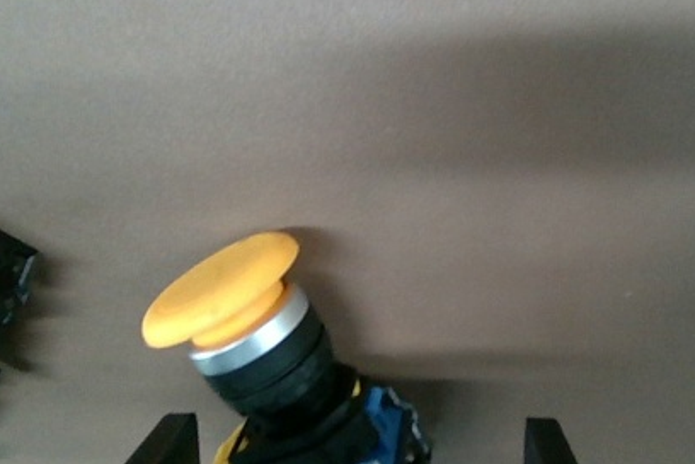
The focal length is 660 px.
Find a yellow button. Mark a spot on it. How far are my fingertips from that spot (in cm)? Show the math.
Where the fingertips would meet: at (366, 440), depth ≈ 16.4 cm
Yellow button: at (225, 295), depth ≈ 14.2 cm
Ahead = object depth − fingertip depth = 14.2 − 16.4 = -2.2 cm
Right of the fingertips ≈ -2.9 cm
Down from the fingertips ≈ -3.9 cm
Distance = √(ahead² + right² + down²) = √((-2.2)² + (-2.9)² + (-3.9)²) = 5.3 cm
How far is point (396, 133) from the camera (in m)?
0.153
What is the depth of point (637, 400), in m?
0.167
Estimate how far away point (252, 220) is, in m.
0.165
